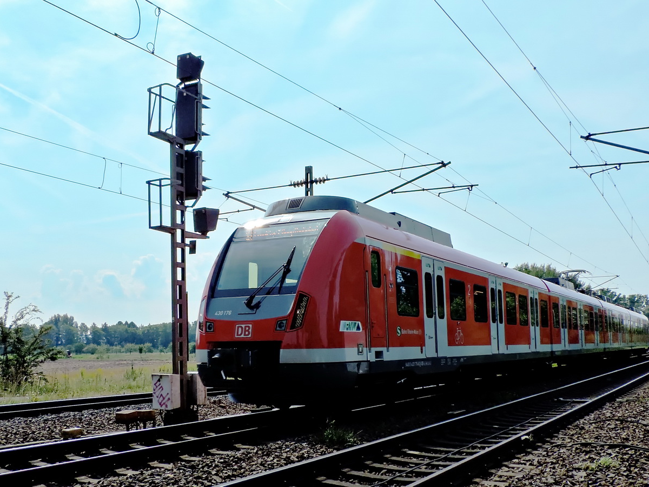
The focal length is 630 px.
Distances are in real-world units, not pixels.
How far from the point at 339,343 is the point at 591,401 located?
6.25m

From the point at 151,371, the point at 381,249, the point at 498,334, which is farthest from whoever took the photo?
the point at 151,371

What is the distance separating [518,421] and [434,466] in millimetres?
3910

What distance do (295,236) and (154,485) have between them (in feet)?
15.6

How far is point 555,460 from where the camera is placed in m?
7.32

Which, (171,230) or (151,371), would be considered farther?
(151,371)

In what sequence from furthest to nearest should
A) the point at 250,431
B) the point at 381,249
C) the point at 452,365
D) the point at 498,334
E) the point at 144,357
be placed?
the point at 144,357 > the point at 498,334 > the point at 452,365 > the point at 381,249 > the point at 250,431

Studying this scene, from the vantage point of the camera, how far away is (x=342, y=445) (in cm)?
811

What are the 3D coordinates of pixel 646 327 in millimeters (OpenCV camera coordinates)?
(25202, 6588, 48409)

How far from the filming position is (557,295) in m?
21.8

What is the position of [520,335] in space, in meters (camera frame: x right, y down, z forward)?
(5.44, 2.55, 17.32)

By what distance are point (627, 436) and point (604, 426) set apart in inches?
35.4

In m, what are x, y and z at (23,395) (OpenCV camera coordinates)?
(-8.00, 4.05, 17.18)

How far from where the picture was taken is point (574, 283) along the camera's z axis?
3043 centimetres

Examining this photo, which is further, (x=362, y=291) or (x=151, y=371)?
(x=151, y=371)

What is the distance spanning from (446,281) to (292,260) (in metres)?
4.27

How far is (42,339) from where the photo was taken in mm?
19294

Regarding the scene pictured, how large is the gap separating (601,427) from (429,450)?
12.0ft

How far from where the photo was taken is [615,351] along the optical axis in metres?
33.2

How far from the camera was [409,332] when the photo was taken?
10976mm

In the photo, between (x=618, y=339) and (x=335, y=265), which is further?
(x=618, y=339)

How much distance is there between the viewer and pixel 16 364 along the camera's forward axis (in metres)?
19.1

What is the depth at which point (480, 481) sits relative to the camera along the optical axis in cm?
641
